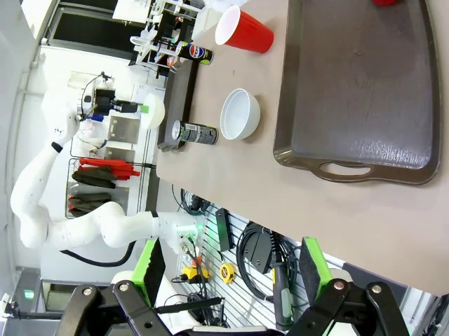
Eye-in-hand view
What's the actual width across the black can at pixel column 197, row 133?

4.6 cm.

